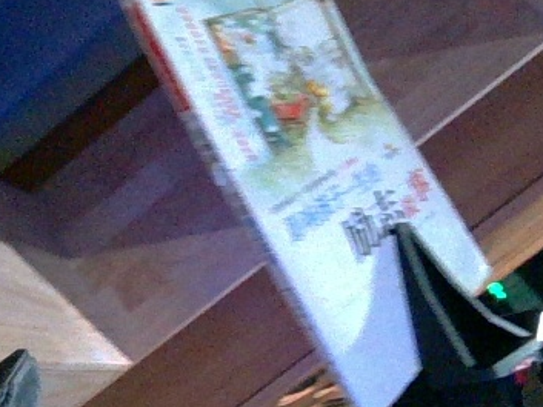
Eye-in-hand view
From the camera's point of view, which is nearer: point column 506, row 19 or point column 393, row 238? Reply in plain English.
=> It looks like point column 393, row 238 is nearer.
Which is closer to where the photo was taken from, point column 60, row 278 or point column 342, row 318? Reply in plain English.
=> Point column 342, row 318.
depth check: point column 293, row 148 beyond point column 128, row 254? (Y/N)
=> N
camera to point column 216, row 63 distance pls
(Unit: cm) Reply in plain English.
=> It's roughly 26.4 cm from the lens.
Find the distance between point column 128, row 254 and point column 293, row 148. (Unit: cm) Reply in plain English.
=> Straight line: 55.0 cm.
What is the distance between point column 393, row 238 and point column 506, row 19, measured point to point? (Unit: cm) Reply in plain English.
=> Roughly 58.7 cm in a straight line.
